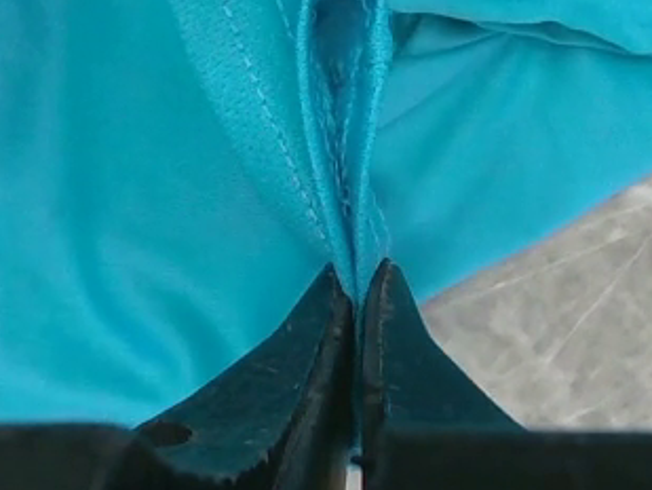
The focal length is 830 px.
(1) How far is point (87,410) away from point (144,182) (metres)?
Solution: 0.062 metres.
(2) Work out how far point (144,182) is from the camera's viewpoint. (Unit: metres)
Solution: 0.224 metres.
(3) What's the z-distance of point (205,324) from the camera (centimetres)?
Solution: 22.7 centimetres.
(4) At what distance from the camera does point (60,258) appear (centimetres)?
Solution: 22.4 centimetres.
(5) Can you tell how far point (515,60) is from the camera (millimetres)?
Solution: 242 millimetres.
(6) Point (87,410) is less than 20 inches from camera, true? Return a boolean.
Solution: True
